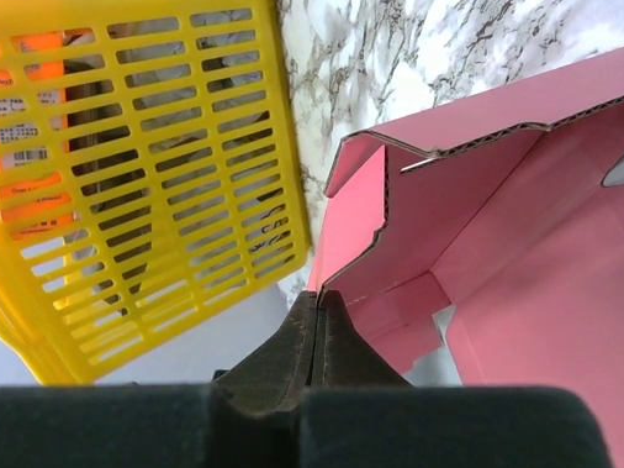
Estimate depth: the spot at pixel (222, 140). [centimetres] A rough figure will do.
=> 36 cm.
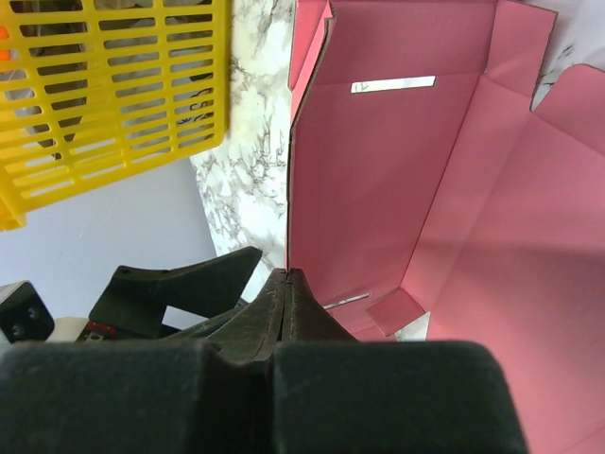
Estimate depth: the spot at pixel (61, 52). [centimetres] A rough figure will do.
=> 27 cm.
